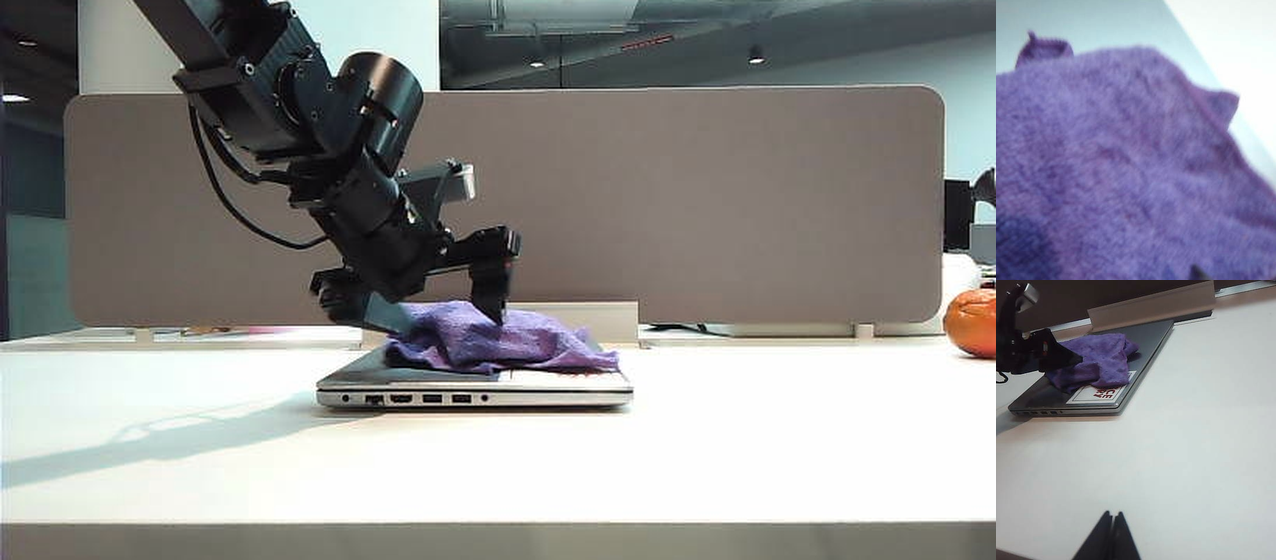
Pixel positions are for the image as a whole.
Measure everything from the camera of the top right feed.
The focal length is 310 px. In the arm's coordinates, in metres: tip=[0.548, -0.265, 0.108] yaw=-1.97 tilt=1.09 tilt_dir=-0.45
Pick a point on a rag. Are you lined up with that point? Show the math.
Rag: pixel (1071, 172)
Going straight down, the gripper lands at: (1060, 278)
Gap right in the image ≈ 0.001 m
Gap up in the image ≈ 0.036 m
Image right, in the arm's axes = (cos(yaw), sin(yaw)) = (cos(-1.97), sin(-1.97)) = (-0.389, -0.921)
Image up, in the arm's axes = (-sin(yaw), cos(yaw)) = (0.921, -0.389)
Move = gap right × image right + gap up × image up = 0.001 × (-0.389, -0.921) + 0.036 × (0.921, -0.389) = (0.033, -0.015) m
New position = tip + move = (0.548, -0.265) + (0.033, -0.015) = (0.581, -0.280) m
Length of the move = √(0.033² + (-0.015)²) = 0.036 m
Lined up (within 0.02 m)? 0.036 ≥ 0.02, so no
